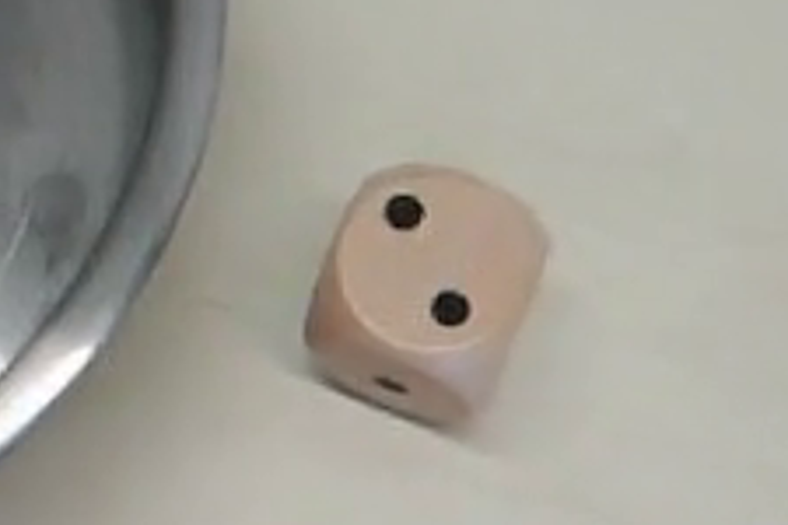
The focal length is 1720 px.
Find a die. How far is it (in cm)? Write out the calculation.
Location: (432, 278)
Endpoints: (374, 403), (473, 176)
Size in pixels = sqrt((473 - 374)**2 + (403 - 176)**2) = 248 px
Real size ~ 3.8 cm
Distance from the camera = focal length * real size / size in pixels = 1720 * 3.8 / 248 = 26.4 cm
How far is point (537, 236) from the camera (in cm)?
25.0
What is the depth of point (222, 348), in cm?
27.1
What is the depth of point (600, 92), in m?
0.28
